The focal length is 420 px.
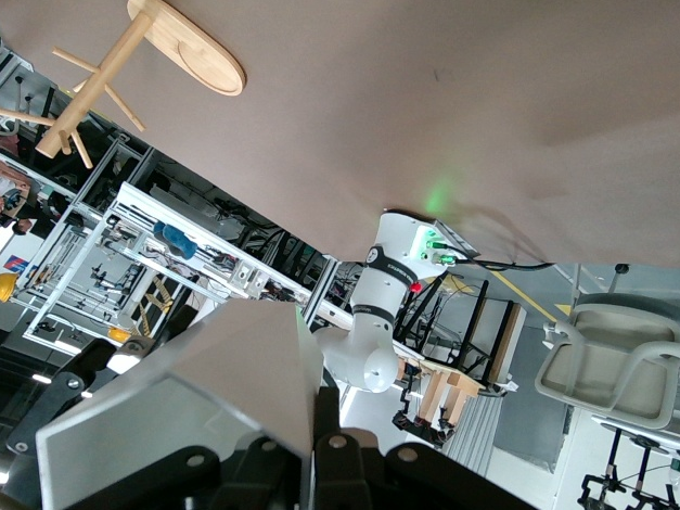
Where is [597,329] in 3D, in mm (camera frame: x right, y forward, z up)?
(1051, 1698, -304)

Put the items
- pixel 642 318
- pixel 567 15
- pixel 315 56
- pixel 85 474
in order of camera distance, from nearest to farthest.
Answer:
pixel 85 474, pixel 567 15, pixel 315 56, pixel 642 318

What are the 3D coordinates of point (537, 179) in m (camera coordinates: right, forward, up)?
(0.307, 0.648, 0.117)

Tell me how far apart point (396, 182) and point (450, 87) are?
32.2cm

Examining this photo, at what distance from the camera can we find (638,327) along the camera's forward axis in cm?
160.1

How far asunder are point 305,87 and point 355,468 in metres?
0.682

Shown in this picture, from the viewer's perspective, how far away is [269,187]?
3.971 feet

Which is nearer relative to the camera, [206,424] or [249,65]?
[206,424]

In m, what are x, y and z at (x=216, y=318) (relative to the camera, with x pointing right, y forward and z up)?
(-0.055, 0.186, -0.028)

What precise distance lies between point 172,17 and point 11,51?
833 mm

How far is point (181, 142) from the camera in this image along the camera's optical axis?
1195mm

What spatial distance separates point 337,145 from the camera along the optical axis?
0.824 m

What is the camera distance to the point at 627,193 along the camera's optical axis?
587 mm

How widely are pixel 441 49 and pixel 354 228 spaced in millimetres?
750

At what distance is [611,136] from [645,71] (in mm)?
104

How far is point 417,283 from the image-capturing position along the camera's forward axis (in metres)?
1.055

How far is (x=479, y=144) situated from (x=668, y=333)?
1435 mm

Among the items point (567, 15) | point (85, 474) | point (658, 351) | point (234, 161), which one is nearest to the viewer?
point (85, 474)

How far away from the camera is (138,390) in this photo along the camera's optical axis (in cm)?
14.5

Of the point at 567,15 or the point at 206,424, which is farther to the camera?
the point at 567,15

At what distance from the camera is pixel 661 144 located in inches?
19.15

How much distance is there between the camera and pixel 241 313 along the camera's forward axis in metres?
0.191

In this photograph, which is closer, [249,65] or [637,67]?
[637,67]
